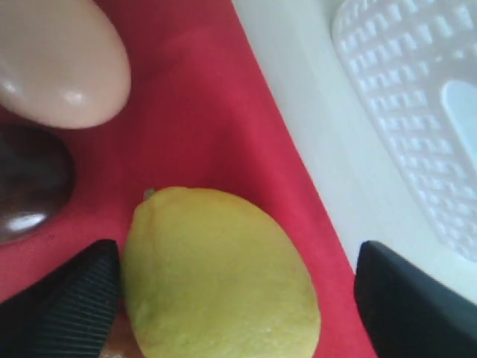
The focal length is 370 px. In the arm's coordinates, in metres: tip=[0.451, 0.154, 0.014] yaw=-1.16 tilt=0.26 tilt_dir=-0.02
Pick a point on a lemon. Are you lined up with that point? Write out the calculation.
Lemon: at (216, 276)
Spot straight below the gripper: (241, 267)
Offset right in the picture ≈ -0.011 m
Offset up in the picture ≈ 0.006 m, after correcting for the viewing angle (in raw pixels, the point is below the landing spot)
Picture right, in the arm's axes = (cos(yaw), sin(yaw)) = (cos(-1.16), sin(-1.16)) = (0.399, -0.917)
Picture up, in the arm's axes = (-sin(yaw), cos(yaw)) = (0.917, 0.399)
Move = offset right × picture right + offset up × picture up = -0.011 × (0.399, -0.917) + 0.006 × (0.917, 0.399) = (0.001, 0.012) m
New position = tip + move = (0.451, 0.154) + (0.001, 0.012) = (0.452, 0.166) m
Distance to move = √(0.001² + 0.012²) = 0.012 m
Lined up (within 0.02 m)? 0.012 < 0.02, so yes
